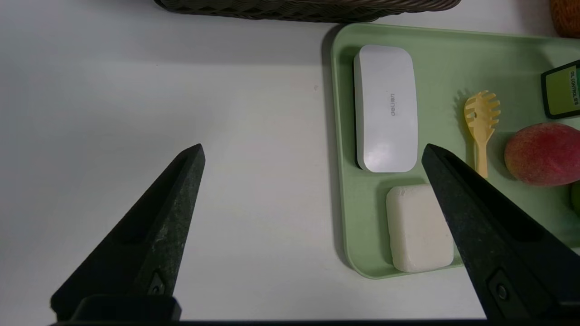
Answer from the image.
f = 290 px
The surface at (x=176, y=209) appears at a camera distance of 9 cm.
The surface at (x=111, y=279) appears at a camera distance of 6 cm.
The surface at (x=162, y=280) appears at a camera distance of 8 cm.
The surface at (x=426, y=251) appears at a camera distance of 29 cm.
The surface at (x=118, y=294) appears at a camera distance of 6 cm.
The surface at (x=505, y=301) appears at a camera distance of 8 cm.
